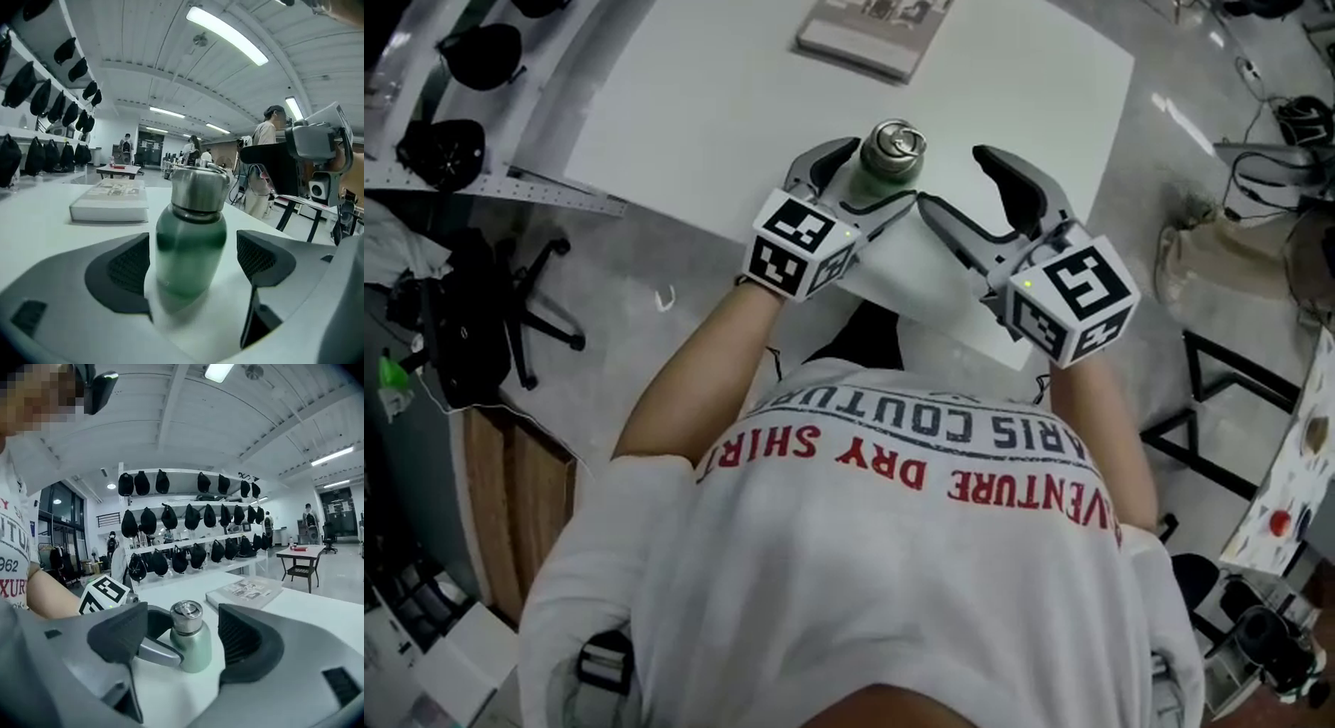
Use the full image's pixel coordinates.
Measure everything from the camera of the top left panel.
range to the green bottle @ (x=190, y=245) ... 0.07 m
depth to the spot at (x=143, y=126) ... 4.75 m
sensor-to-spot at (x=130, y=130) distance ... 4.37 m
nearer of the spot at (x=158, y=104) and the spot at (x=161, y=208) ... The spot at (x=161, y=208)
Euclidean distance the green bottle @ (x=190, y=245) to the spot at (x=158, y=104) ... 4.49 m
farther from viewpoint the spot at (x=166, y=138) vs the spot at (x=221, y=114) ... The spot at (x=166, y=138)
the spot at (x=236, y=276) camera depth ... 0.12 m
